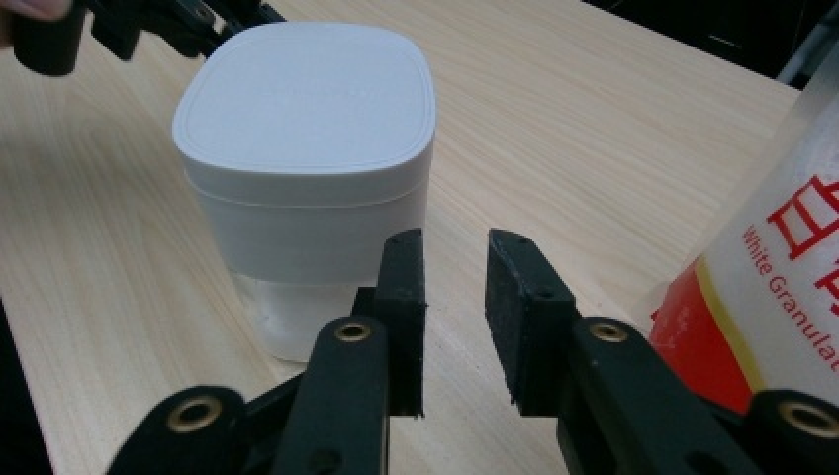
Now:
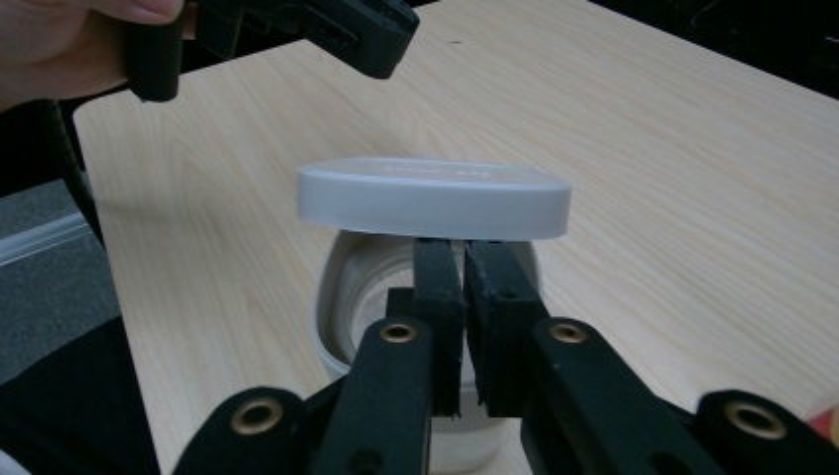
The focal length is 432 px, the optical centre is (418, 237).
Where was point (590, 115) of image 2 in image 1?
[502, 61]
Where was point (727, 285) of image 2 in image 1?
[623, 198]
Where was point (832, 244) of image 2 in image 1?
[709, 164]
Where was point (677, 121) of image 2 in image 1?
[581, 68]
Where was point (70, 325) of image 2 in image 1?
out of view
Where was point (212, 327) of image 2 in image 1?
[99, 249]
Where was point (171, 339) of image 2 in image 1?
[47, 262]
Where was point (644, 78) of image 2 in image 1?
[552, 32]
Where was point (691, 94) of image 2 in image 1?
[594, 46]
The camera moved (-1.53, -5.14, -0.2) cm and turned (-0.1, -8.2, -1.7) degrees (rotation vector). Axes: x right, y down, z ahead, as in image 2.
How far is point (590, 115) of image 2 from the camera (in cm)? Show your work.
Match in image 1: (502, 61)
Lens distortion: small
Corrected for the turn = (502, 61) rotated by (0.1, 8.2, 1.7) degrees = (574, 57)
Shift in y = 57 - 115 = -58 px
Pixels from centre = 57 - 237 = -180 px
Depth = (focal length · move down - pixels from centre · move ahead) / shift = (432 · (-5.14) - (-180) · (-0.2)) / (-58) = (-2220.48 - 36) / (-58) = -2256.48 / (-58) = 38.9 cm
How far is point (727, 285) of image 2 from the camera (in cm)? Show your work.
Match in image 1: (623, 198)
Lens distortion: small
Corrected for the turn = (623, 198) rotated by (0.1, 8.2, 1.7) degrees = (706, 201)
Shift in y = 201 - 285 = -84 px
Pixels from centre = 201 - 237 = -36 px
Depth = (focal length · move down - pixels from centre · move ahead) / shift = (432 · (-5.14) - (-36) · (-0.2)) / (-84) = (-2220.48 - 7.2) / (-84) = -2227.68 / (-84) = 26.5 cm
